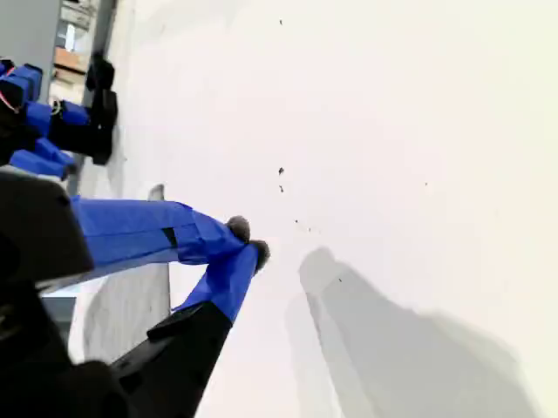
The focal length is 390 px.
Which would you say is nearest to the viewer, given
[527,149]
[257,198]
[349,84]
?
[527,149]

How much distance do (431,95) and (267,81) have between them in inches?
4.11

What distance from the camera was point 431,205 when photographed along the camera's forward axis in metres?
0.110

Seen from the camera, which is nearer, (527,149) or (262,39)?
(527,149)

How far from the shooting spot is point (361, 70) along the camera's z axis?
0.468ft

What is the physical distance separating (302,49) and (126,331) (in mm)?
310

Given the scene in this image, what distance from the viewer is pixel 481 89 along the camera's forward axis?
103mm

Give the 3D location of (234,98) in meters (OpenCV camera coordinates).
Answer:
(-0.028, -0.064, 0.232)

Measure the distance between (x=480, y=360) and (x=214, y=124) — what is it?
20.5 centimetres

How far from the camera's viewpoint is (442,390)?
0.327 ft

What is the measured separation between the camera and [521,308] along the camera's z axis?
0.087m

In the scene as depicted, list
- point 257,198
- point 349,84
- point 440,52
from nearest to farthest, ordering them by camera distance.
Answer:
point 440,52 < point 349,84 < point 257,198

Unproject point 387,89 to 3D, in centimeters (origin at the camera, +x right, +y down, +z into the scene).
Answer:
(3.5, -3.9, 13.1)

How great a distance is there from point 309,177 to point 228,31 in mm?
146

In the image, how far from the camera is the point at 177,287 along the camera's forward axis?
0.272 metres

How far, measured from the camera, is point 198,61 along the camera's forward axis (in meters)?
0.298

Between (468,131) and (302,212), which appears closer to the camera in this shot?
(468,131)

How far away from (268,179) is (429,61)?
3.53 inches

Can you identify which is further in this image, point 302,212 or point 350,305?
point 302,212

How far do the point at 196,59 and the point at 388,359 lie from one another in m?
0.262

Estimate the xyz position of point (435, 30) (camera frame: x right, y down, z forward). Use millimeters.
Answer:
(46, -53, 118)

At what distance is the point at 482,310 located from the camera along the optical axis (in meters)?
0.094

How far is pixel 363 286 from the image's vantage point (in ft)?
0.413
